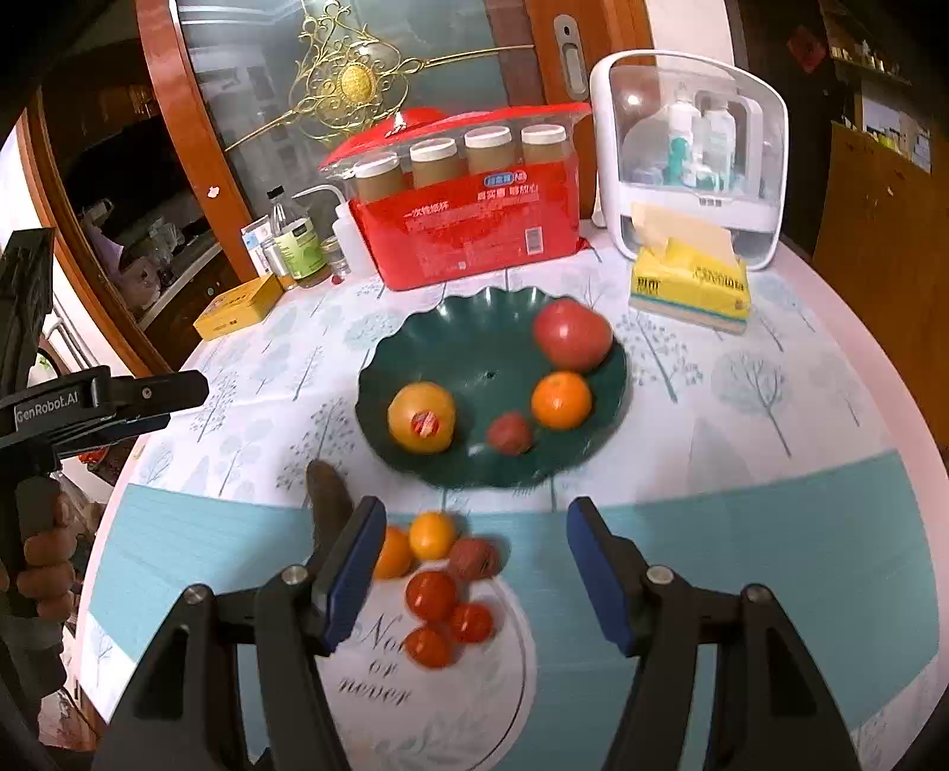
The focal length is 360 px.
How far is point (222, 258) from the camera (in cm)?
134.5
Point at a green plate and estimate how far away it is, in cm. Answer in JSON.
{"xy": [475, 344], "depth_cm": 36.6}
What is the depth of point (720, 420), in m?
0.257
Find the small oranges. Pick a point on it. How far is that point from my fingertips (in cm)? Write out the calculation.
Where the fingertips would meet: pixel (478, 507), depth ≈ 12.9 cm
Small oranges: pixel (432, 535), depth ≈ 22.2 cm
Ahead = object depth - fingertip depth = 22.2 - 12.9 = 9.3 cm
Right of the fingertips ≈ -2.9 cm
Down from the fingertips ≈ 4.6 cm
Total distance = √(ahead² + right² + down²) = √(9.3² + (-2.9)² + 4.6²) = 10.8 cm
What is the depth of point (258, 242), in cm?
57.9
